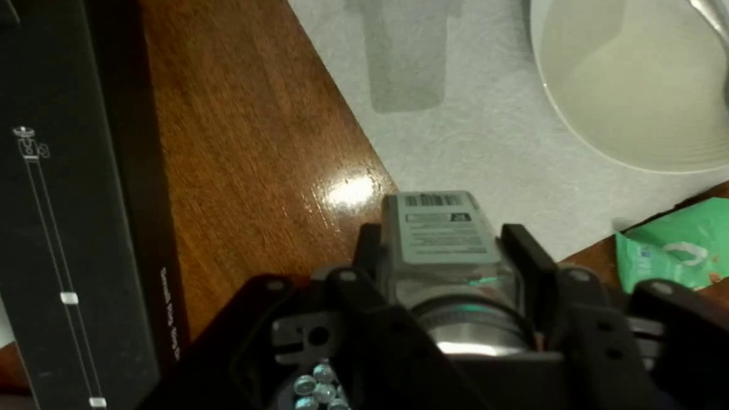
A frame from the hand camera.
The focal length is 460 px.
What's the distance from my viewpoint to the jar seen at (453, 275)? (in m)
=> roughly 0.142 m
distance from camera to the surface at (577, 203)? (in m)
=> roughly 0.333 m
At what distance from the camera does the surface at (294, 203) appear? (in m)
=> roughly 0.328 m
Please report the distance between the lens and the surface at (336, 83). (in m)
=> roughly 0.294 m
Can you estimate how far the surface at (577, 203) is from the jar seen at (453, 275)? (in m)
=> roughly 0.229 m
